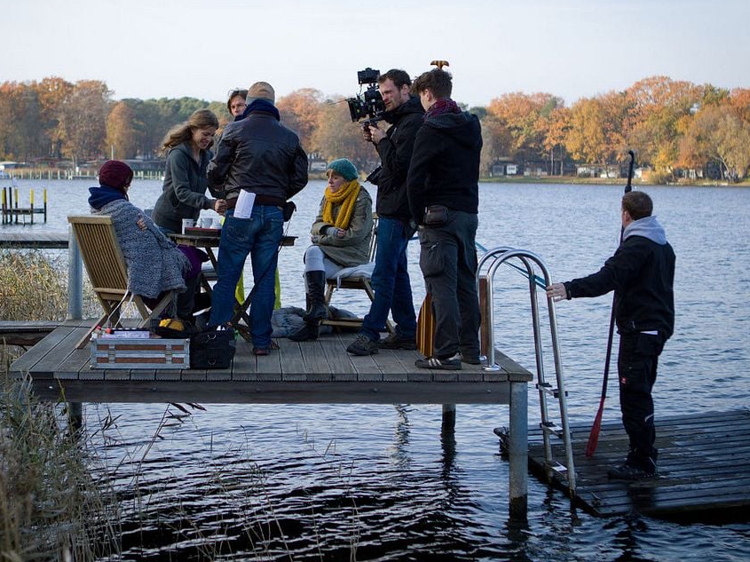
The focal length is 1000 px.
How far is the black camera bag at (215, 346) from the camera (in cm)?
646.1
